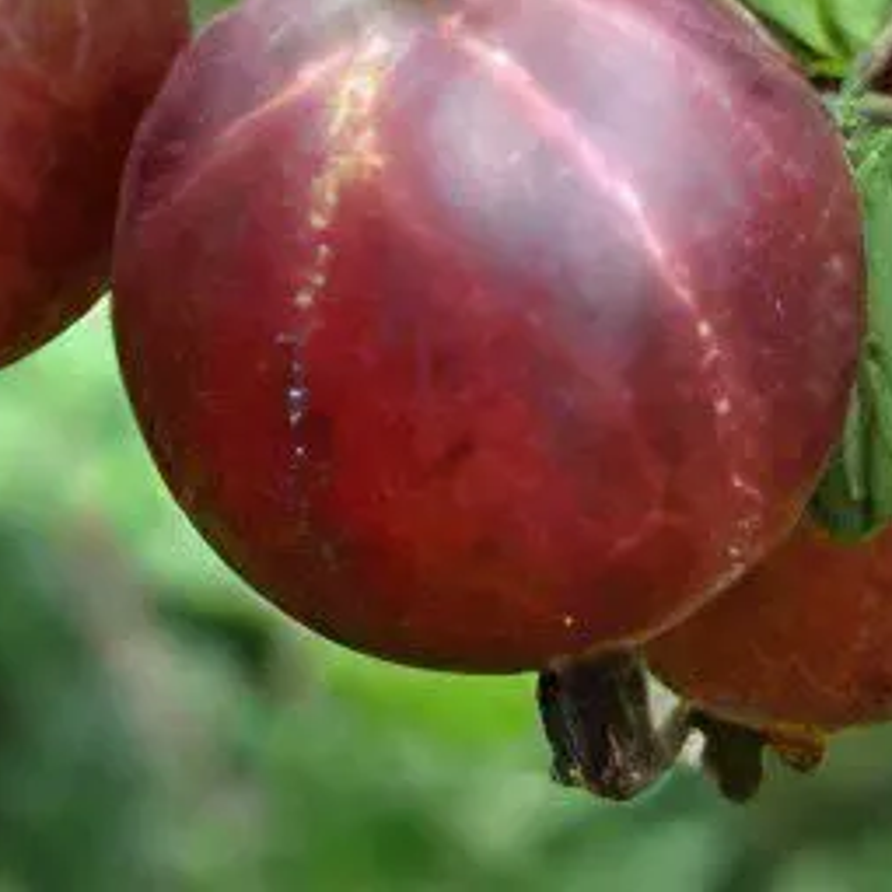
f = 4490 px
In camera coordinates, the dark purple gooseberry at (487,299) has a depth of 11 cm.
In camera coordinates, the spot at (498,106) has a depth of 12 cm.
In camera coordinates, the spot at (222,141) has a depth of 12 cm.
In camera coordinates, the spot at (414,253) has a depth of 11 cm.
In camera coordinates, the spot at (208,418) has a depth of 12 cm.
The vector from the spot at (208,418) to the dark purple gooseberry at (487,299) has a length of 1 cm.
